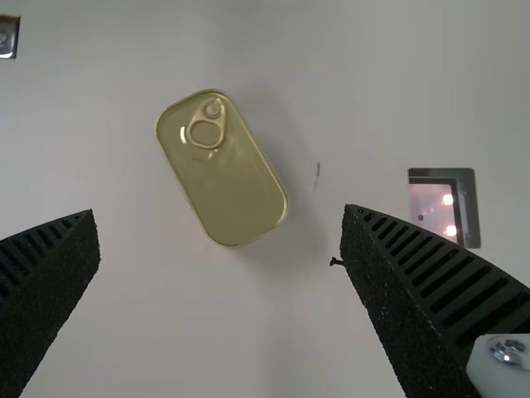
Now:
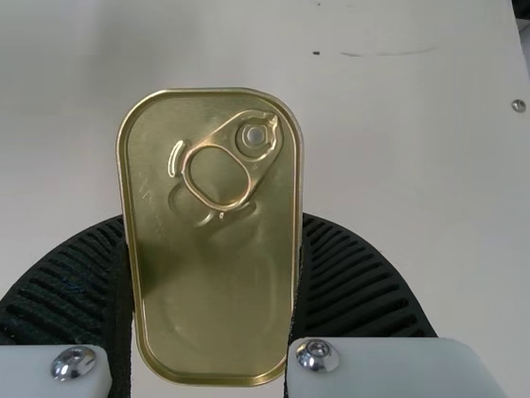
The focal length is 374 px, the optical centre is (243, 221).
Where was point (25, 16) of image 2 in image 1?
out of view
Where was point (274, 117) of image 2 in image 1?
moved
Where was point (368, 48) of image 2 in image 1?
out of view
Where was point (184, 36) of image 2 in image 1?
out of view
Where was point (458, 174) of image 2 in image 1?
out of view
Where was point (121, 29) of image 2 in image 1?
out of view
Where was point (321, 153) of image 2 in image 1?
[436, 18]
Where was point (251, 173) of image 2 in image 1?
moved
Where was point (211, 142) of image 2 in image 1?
moved
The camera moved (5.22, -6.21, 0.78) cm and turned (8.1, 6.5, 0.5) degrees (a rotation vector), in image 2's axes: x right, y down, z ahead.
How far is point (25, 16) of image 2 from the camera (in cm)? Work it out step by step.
Same point in image 1: out of view, so can't triangulate
Depth ≈ 34.3 cm
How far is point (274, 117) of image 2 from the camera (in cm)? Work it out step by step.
Same point in image 1: it moved, so can't triangulate
Depth ≈ 9.9 cm
